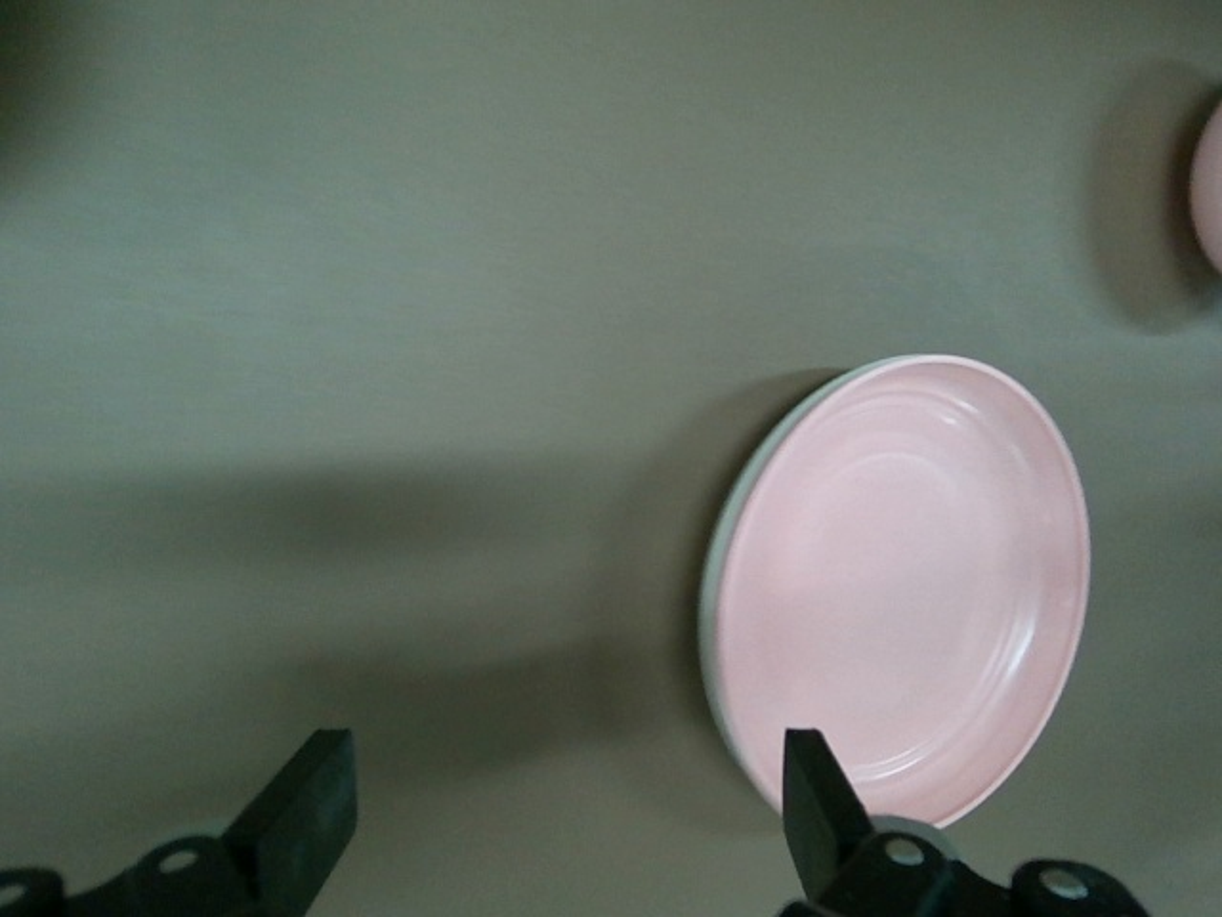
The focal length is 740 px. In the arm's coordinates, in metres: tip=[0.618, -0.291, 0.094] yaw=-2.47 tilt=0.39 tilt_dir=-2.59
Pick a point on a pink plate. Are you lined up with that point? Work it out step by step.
Pink plate: at (898, 574)
Where the gripper would land: (475, 609)
Error right in the image ≈ 0.182 m
Error up in the image ≈ -0.008 m (as if seen from straight overhead; perspective puts the point's pixel above the landing spot)
Image right, in the arm's axes = (cos(yaw), sin(yaw)) = (cos(-2.47), sin(-2.47)) = (-0.783, -0.622)
Image up, in the arm's axes = (-sin(yaw), cos(yaw)) = (0.622, -0.783)
Move = error right × image right + error up × image up = 0.182 × (-0.783, -0.622) + (-0.008) × (0.622, -0.783) = (-0.147, -0.107) m
Target = tip + move = (0.618, -0.291) + (-0.147, -0.107) = (0.471, -0.398) m
Length of the move = √((-0.147)² + (-0.107)²) = 0.182 m
Lined up (within 0.02 m)? 0.182 ≥ 0.02, so no
